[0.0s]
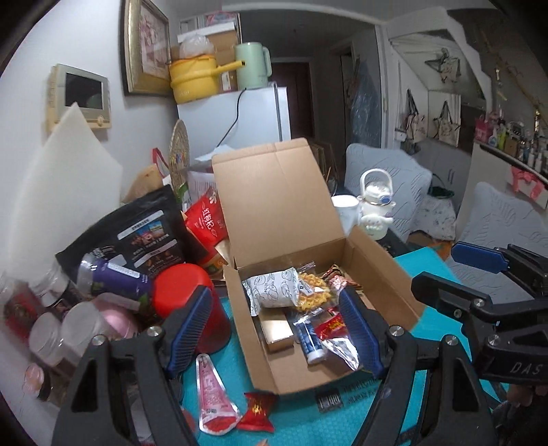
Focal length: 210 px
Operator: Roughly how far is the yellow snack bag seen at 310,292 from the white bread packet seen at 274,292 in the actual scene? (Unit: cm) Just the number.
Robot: 7.1
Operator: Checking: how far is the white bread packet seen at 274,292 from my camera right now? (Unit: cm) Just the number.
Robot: 32.5
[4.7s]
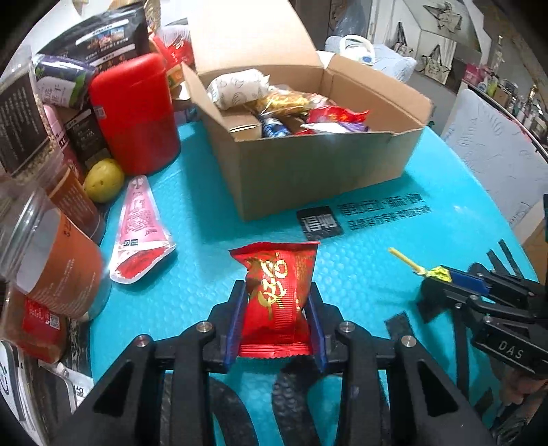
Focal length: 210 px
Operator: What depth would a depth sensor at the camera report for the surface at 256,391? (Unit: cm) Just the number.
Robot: 11.4
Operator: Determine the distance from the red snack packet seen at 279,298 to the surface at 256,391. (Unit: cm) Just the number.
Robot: 8.2
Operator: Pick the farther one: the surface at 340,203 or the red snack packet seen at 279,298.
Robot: surface at 340,203
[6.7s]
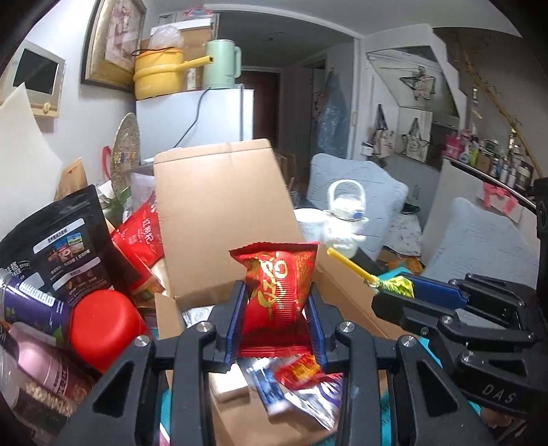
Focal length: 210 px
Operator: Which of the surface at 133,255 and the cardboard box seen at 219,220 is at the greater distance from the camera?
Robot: cardboard box seen at 219,220
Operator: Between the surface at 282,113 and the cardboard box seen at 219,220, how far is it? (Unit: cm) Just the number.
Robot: 366.0
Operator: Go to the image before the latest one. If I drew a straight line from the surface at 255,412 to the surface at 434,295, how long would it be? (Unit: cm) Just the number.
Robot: 15.6
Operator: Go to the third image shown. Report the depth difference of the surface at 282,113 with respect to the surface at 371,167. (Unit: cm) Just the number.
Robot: 264.1
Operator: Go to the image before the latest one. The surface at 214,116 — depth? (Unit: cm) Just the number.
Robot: 11.3
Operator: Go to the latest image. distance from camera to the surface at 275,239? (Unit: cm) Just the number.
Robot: 34.4
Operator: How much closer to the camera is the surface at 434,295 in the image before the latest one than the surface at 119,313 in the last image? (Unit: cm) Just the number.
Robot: 4.7
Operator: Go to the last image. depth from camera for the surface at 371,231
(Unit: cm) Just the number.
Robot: 60.0
